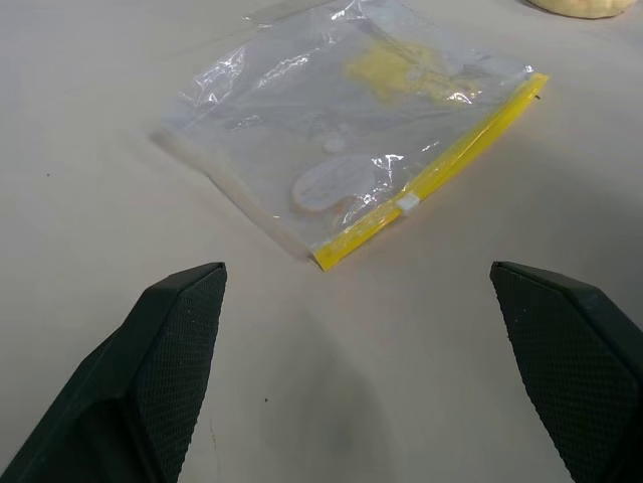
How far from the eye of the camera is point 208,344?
0.088 m

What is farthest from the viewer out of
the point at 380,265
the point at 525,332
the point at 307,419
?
the point at 380,265

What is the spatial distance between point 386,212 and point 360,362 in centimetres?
7.6

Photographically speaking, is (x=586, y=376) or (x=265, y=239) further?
(x=265, y=239)

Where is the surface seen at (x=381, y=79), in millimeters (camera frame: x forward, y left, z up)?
(269, -41, 113)

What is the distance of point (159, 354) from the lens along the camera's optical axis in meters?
0.064

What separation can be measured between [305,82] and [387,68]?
61 millimetres

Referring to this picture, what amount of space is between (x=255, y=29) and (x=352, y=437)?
0.287 meters

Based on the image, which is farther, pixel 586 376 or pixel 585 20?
pixel 585 20

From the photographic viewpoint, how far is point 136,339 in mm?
64

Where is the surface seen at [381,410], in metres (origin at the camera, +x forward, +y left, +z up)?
(0.141, -0.021, -0.058)

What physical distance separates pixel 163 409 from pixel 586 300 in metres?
0.075

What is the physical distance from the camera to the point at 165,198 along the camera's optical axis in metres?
0.202

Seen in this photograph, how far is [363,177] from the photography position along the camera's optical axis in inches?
8.39

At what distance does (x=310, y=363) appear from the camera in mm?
151

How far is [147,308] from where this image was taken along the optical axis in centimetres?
7.1

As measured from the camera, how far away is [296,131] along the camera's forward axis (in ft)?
0.767

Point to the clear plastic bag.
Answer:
(356, 136)
